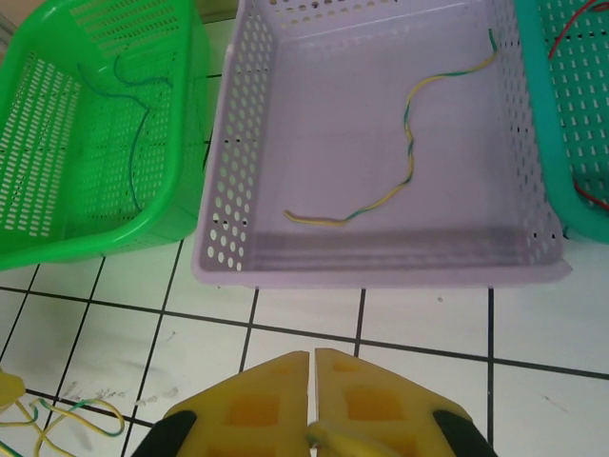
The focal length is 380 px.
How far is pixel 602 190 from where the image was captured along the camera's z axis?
0.958 feet

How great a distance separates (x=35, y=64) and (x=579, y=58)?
2.016 feet

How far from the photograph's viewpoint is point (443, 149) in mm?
343

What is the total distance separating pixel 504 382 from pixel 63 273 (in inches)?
18.28

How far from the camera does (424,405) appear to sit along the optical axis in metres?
0.064

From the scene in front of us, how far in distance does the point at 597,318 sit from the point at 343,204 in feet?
0.696

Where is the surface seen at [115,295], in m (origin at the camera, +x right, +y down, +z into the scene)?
(-0.203, 0.068, 0.403)

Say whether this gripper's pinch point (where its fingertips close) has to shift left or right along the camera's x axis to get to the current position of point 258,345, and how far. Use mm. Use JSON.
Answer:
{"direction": "left", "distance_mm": 43}

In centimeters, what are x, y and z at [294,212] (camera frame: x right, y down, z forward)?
(-0.9, -1.9, 36.8)

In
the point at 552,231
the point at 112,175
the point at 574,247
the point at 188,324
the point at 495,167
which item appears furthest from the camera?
the point at 112,175

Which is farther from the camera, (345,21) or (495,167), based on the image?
(345,21)

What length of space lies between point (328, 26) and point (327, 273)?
12.77 inches

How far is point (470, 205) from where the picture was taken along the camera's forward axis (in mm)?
317

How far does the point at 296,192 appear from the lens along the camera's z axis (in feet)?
1.234

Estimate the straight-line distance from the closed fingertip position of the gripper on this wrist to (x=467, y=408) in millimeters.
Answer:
231

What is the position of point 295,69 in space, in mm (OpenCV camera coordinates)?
(-10, -190, 436)

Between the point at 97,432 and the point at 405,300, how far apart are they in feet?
1.024

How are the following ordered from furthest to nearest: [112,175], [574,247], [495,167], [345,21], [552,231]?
[112,175]
[345,21]
[495,167]
[574,247]
[552,231]

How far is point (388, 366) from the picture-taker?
0.296 meters

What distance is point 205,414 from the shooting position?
0.064 metres

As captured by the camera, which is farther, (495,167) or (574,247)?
(495,167)

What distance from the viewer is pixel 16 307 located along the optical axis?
441 mm

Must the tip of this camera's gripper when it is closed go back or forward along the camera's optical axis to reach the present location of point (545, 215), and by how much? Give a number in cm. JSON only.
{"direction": "forward", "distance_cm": 14.7}

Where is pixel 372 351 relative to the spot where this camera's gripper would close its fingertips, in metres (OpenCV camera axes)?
(0.053, 0.062, 0.210)

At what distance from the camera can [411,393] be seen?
0.224 ft

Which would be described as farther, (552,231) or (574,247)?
(574,247)

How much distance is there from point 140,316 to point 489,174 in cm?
36.0
